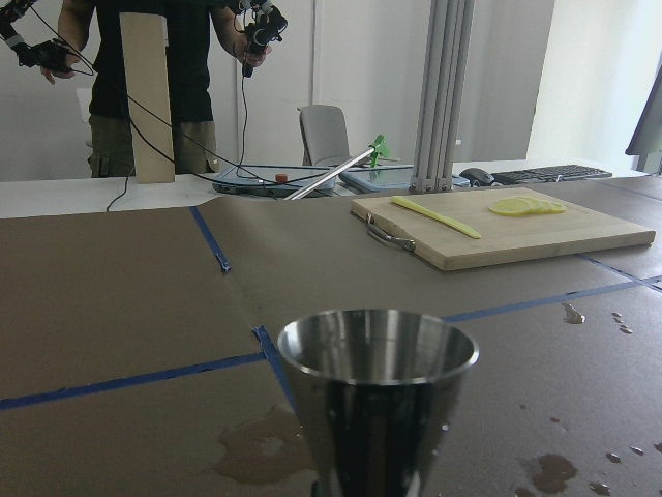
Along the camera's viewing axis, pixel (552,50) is two hundred thirty-eight centimetres out.
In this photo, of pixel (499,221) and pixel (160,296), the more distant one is pixel (499,221).
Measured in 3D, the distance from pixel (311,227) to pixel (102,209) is fifty-nine centimetres.
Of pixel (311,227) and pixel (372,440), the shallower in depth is pixel (372,440).
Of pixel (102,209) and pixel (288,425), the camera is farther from pixel (102,209).
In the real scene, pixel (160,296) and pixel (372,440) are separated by thirty-two centimetres, point to point.
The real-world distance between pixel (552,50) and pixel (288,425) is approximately two hundred sixty-two centimetres.
